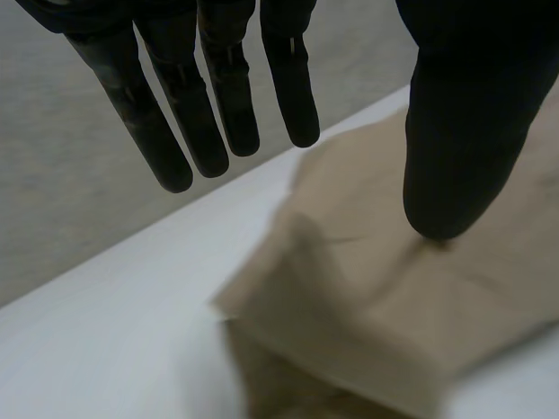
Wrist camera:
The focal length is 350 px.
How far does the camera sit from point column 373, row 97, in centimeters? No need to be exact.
The camera is 91 cm from point column 373, row 97.

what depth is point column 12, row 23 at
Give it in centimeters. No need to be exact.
About 55 cm.

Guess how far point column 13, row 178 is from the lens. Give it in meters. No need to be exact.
That's 0.59 m.

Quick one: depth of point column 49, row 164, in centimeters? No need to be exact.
61 cm from the camera.

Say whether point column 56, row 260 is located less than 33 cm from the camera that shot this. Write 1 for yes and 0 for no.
0

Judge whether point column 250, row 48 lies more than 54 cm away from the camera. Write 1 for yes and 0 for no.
1

